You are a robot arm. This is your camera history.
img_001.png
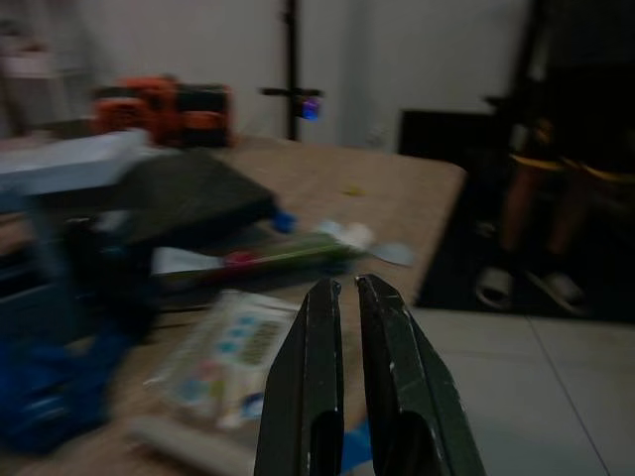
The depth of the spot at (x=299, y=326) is 9 centimeters.
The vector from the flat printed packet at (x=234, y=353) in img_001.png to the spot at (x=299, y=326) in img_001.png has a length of 15 centimeters.
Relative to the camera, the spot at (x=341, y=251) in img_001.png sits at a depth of 30 centimeters.
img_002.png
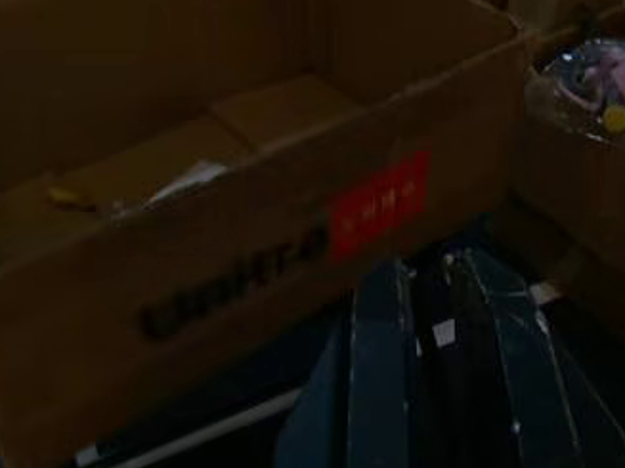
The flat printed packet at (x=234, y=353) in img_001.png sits 22 centimeters from the camera.
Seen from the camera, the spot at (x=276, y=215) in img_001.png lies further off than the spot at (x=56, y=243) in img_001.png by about 10 centimeters.
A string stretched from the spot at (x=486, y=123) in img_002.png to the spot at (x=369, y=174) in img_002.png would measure 12 centimeters.
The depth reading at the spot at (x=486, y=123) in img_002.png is 61 centimeters.
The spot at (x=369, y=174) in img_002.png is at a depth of 55 centimeters.
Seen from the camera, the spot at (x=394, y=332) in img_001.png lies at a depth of 8 centimeters.
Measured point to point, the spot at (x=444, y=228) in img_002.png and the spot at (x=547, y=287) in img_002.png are 53 centimeters apart.
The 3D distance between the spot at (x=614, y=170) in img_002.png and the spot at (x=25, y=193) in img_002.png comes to 64 centimeters.
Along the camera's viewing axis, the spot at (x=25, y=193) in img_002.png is 72 centimeters out.
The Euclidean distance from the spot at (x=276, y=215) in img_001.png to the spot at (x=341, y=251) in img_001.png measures 6 centimeters.
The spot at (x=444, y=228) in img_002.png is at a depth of 66 centimeters.
